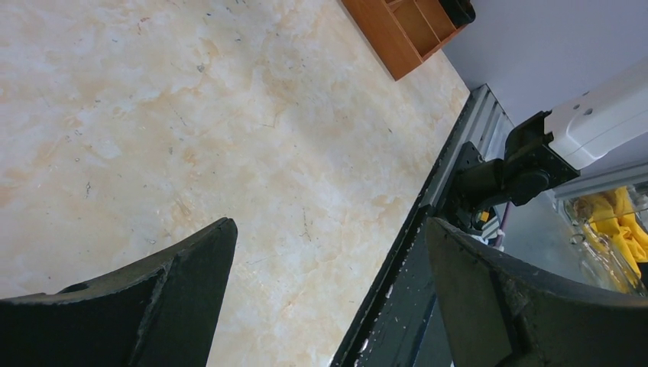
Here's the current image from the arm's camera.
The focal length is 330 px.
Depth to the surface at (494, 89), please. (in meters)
About 0.685 m from the camera.
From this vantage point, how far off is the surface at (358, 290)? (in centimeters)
Close to 32.8 cm.
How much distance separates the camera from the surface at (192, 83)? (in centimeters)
I'd say 28.4 cm.
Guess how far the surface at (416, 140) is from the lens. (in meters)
About 0.469 m.
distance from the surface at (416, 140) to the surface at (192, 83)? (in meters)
Looks like 0.305 m.
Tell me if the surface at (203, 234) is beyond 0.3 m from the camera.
no
